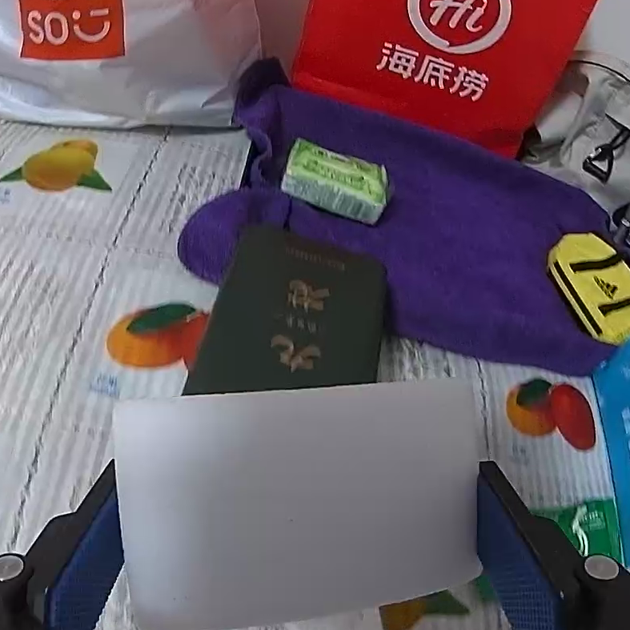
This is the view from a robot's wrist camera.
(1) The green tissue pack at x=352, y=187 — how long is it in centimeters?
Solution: About 7.5 centimetres.
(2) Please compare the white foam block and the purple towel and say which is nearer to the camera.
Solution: The white foam block.
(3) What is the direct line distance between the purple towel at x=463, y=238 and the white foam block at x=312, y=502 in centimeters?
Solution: About 33.1 centimetres.
